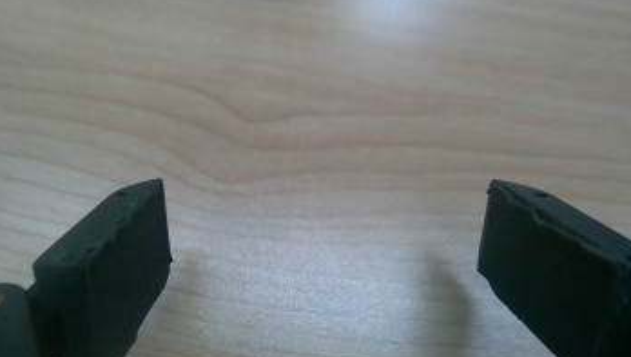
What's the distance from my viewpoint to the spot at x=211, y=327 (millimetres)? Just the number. 102
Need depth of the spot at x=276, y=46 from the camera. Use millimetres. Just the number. 156
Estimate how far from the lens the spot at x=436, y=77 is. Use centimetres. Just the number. 15.3
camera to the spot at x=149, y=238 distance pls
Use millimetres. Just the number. 80
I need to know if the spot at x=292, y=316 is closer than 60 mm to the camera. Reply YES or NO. NO
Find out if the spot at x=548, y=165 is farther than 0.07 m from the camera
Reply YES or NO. YES
